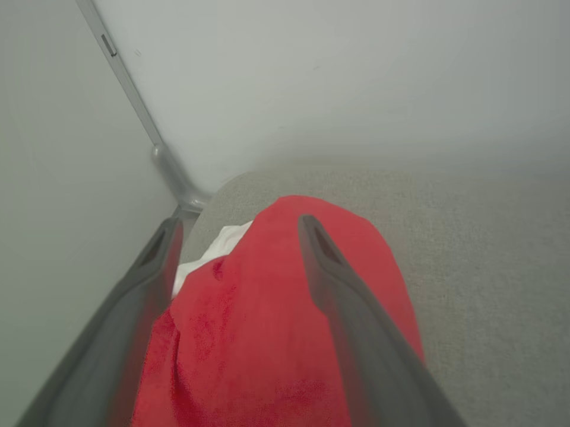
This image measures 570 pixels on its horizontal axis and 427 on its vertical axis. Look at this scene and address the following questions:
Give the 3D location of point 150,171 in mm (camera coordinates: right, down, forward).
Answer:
(-275, -86, 568)

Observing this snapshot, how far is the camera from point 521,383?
0.200 meters

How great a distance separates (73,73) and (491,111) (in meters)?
0.584

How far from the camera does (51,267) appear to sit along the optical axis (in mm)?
378

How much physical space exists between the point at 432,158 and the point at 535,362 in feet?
1.163

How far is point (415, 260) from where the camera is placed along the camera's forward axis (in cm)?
26.4

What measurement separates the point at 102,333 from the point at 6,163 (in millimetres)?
385

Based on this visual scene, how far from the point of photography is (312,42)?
395 mm

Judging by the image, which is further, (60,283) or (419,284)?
(60,283)

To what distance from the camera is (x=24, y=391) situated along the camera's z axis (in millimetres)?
357

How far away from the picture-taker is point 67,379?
5.1 centimetres

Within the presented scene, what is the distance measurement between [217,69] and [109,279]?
413mm

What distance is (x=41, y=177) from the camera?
346 mm

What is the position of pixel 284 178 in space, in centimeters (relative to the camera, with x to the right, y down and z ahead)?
(-0.1, -4.5, 36.6)

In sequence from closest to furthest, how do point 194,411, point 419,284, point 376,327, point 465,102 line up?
point 376,327 < point 194,411 < point 419,284 < point 465,102

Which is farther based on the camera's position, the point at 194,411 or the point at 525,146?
the point at 525,146

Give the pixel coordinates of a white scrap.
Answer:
(216,247)

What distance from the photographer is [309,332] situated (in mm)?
180
